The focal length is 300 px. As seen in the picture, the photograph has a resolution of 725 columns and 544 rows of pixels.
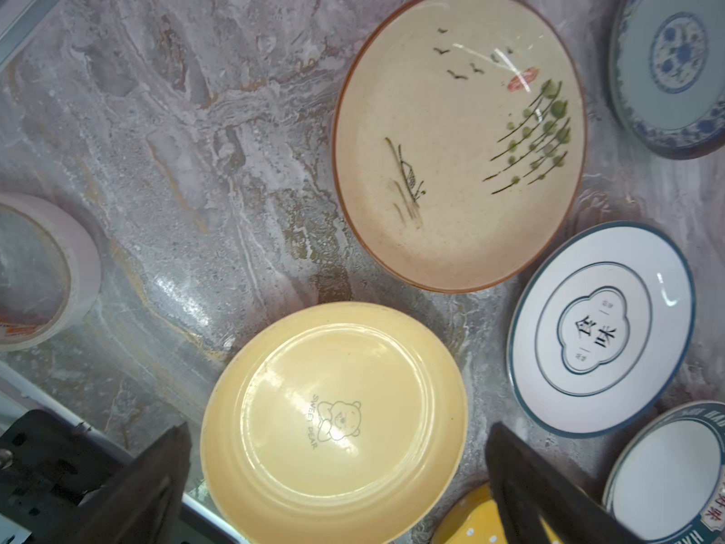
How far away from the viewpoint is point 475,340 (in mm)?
274

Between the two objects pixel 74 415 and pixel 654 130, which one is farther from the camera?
pixel 654 130

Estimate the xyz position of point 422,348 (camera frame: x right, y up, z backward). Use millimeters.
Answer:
(46, -56, -244)

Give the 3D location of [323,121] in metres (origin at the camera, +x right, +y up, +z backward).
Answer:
(-0.028, 0.098, -0.210)

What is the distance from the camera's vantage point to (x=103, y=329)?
0.199m

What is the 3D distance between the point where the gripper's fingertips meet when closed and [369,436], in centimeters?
19.0

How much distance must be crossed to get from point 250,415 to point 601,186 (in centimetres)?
33.8

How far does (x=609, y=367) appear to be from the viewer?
30.5cm

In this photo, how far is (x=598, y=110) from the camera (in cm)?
25.9

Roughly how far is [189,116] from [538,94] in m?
0.241

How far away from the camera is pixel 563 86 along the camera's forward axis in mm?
218

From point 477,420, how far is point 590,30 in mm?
311

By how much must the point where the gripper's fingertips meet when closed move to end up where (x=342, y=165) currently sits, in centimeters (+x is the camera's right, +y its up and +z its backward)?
(-0.5, 11.2, -9.6)

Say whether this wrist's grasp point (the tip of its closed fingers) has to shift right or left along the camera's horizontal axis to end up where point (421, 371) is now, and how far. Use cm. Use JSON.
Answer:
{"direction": "right", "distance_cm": 5.6}

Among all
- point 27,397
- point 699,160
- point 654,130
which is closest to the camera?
point 27,397

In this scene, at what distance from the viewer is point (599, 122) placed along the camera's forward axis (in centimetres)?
26.1

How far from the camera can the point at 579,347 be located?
293 millimetres

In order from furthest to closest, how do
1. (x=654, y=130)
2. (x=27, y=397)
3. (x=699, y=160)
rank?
(x=699, y=160)
(x=654, y=130)
(x=27, y=397)

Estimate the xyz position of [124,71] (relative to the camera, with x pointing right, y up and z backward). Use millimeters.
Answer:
(-148, 117, -176)

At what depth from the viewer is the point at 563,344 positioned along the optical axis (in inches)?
11.35

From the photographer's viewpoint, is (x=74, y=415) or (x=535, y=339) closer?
(x=74, y=415)

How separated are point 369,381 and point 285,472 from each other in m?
0.101

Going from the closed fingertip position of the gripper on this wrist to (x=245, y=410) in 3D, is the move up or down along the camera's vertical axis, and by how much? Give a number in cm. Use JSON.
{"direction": "down", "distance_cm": 5.0}

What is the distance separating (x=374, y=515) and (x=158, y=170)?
307 mm

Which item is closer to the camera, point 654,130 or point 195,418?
point 195,418

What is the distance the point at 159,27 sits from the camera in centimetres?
17.6

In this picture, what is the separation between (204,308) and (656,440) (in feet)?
1.470
